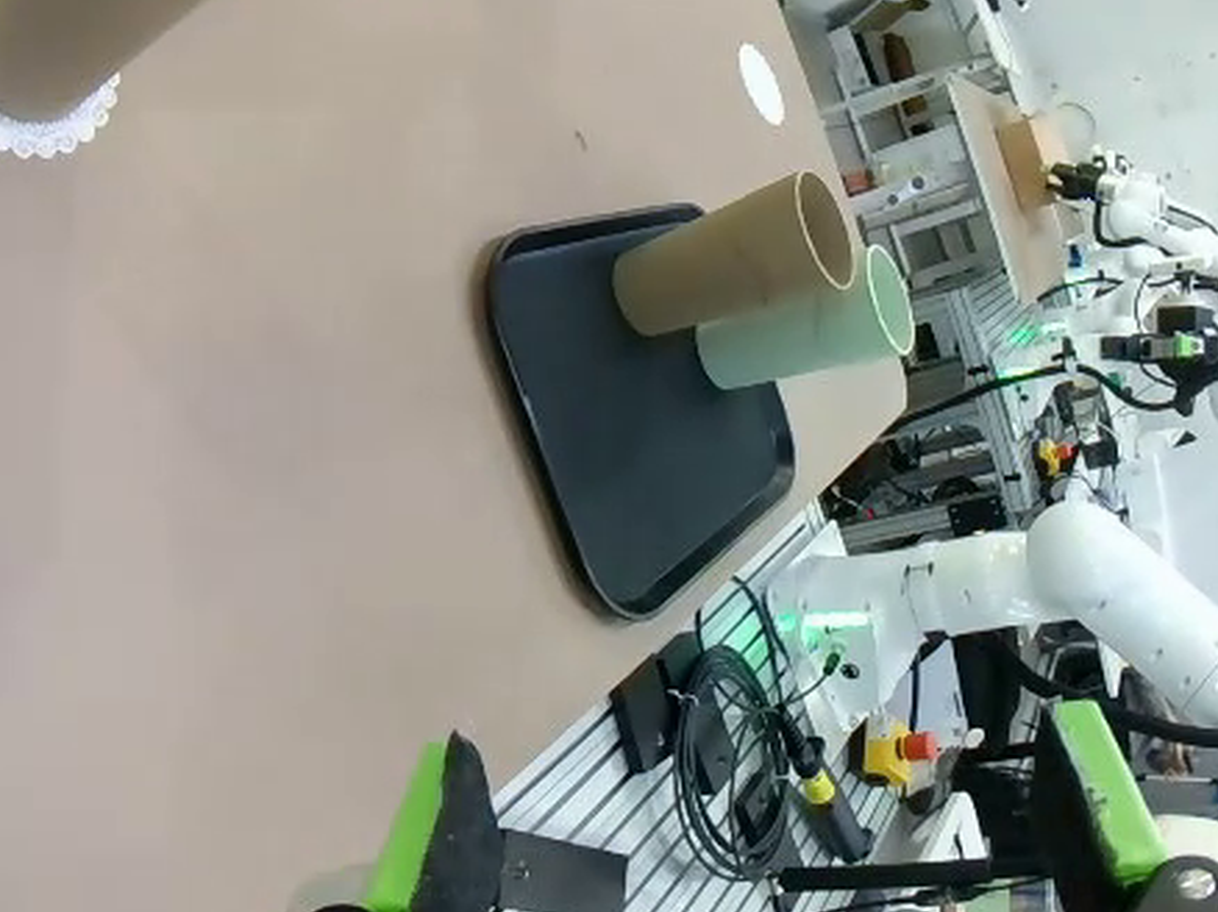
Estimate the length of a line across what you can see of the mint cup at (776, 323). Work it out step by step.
Real span ≈ 17.4 cm
Edges: (696, 340), (909, 297)
Span in pixels = √((909 − 696)² + (340 − 297)²) = 217 px
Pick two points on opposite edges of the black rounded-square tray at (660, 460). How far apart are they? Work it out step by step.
Real span ≈ 26.3 cm
Edges: (579, 222), (707, 563)
Span in pixels = √((707 − 579)² + (563 − 222)²) = 364 px
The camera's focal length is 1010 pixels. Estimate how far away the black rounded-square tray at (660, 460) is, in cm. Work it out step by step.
Depth = focal length × real span / span in pixels = 1010 × 26.3 / 364 = 73.0 cm
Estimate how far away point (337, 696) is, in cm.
44.5
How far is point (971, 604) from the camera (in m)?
1.083
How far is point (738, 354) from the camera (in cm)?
78.5
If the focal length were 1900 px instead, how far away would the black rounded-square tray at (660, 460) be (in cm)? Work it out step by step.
Depth = focal length × real span / span in pixels = 1900 × 26.3 / 364 = 137.3 cm
